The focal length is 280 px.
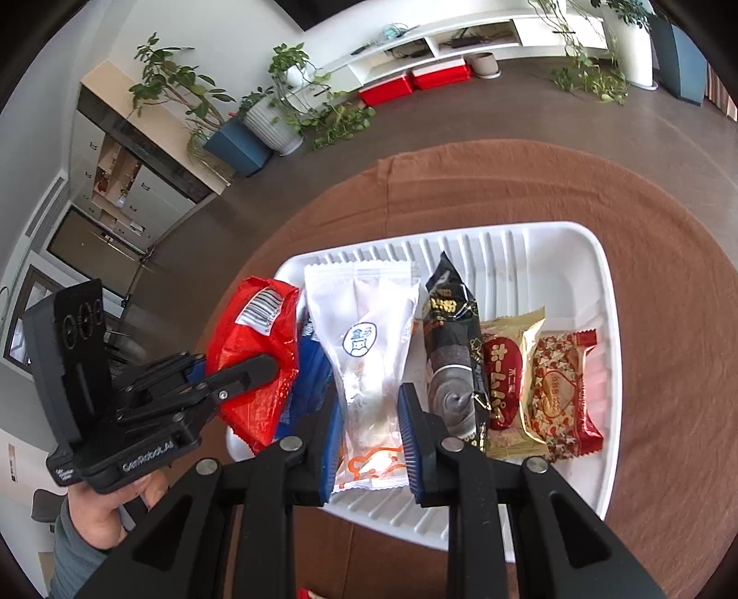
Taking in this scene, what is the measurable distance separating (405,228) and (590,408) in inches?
7.97

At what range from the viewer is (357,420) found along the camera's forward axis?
0.104m

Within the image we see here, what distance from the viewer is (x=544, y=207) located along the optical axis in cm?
18.0

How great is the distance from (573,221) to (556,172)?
62 millimetres

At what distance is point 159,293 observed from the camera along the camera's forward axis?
7.993 ft

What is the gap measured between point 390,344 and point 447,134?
51.87 inches

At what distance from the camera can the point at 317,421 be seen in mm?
87

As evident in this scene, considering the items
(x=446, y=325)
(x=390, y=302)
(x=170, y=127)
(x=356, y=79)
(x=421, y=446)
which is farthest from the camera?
(x=170, y=127)

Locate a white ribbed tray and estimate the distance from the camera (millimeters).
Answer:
(595, 277), 123 millimeters

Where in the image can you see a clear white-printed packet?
[369,350]

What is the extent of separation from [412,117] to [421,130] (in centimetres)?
20.1

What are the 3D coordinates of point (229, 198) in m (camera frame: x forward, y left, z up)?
(2.221, 1.310, 1.127)

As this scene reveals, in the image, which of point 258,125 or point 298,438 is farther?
point 258,125

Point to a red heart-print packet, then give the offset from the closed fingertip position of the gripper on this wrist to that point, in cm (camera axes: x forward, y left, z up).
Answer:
(563, 396), offset (-1.3, -9.7, -0.3)

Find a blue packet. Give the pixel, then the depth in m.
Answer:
(309, 387), 0.187 m

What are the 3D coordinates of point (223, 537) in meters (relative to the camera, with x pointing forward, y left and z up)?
(0.047, 0.036, -0.054)

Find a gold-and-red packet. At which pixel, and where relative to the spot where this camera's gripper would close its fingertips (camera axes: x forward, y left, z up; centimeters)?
[508, 383], offset (-0.1, -6.8, 0.5)

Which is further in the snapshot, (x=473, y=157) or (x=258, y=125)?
(x=258, y=125)

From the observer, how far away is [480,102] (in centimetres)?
104.2

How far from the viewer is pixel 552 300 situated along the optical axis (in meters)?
0.153

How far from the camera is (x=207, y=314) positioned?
1.548m

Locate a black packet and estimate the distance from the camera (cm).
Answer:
(455, 350), 14.2 cm

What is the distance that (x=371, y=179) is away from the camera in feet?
0.976
